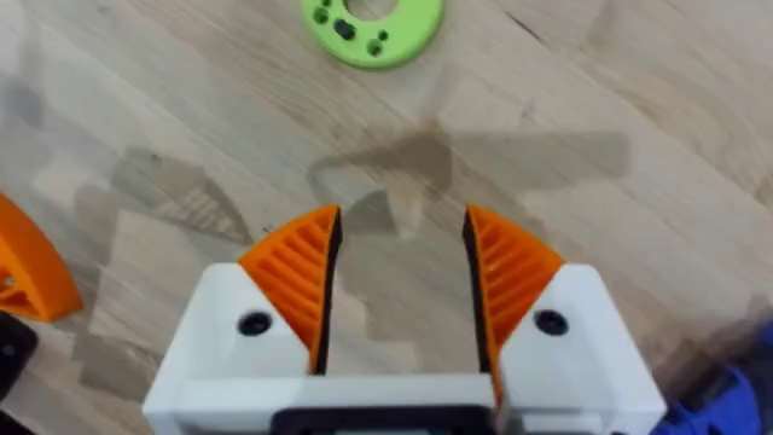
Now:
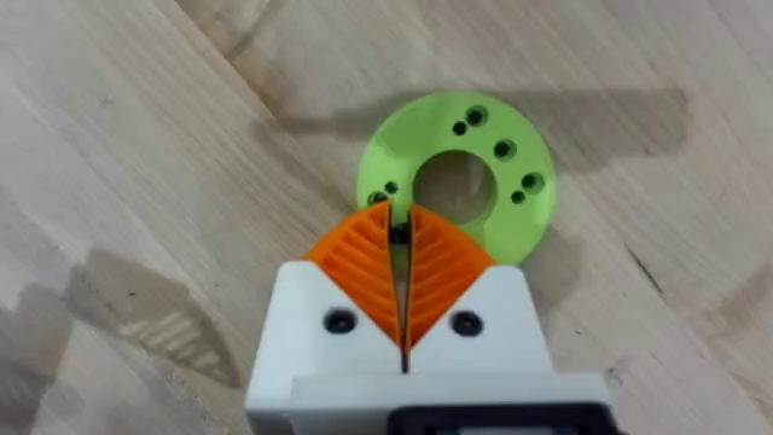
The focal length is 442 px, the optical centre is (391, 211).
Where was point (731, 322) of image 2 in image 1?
[601, 51]
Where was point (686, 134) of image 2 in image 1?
out of view
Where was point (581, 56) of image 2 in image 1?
out of view
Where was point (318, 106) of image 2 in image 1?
out of view
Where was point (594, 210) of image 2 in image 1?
out of view
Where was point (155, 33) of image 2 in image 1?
out of view
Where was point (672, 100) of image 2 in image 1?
out of view
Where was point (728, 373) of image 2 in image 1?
[612, 92]
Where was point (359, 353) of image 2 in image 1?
on the gripper
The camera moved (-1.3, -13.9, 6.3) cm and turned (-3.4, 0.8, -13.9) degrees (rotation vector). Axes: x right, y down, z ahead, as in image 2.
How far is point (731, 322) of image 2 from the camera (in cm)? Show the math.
In image 1: (601, 51)
Lens distortion: small
With the camera's turn undone = (601, 51) rotated by (3.4, -0.8, 13.9) degrees = (633, 78)
Parallax in y = 78 - 322 = -244 px
Pixels from centre = 78 - 211 = -133 px
Depth = (focal length * move down - pixels from centre * move ahead) / parallax = (442 * (-13.9) - (-133) * 6.3) / (-244) = (-6143.8 - (-837.9)) / (-244) = -5305.9 / (-244) = 21.7 cm
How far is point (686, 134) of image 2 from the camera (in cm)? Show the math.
In image 1: out of view, so can't triangulate
Depth ≈ 20.3 cm
